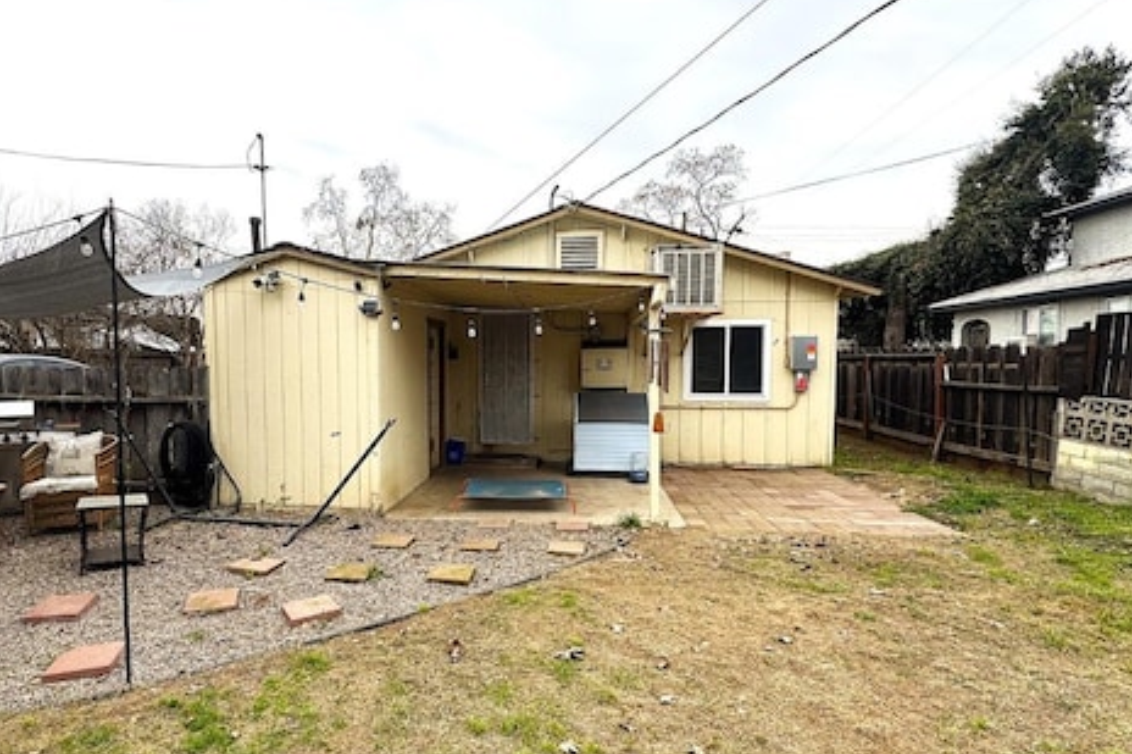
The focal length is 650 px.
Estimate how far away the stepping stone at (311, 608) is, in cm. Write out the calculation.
Edge pixels: (282, 616), (340, 604)
True size ≈ 34.9 cm
Size in pixels = √((340 - 282)² + (616 - 604)²) = 59 px
Depth = focal length · true size / size in pixels = 650 · 34.9 / 59 = 384.5 cm
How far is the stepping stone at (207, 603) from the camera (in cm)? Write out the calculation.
Edge pixels: (183, 605), (240, 599)
True size ≈ 35.8 cm
Size in pixels = √((240 - 183)² + (605 - 599)²) = 57 px
Depth = focal length · true size / size in pixels = 650 · 35.8 / 57 = 408.2 cm
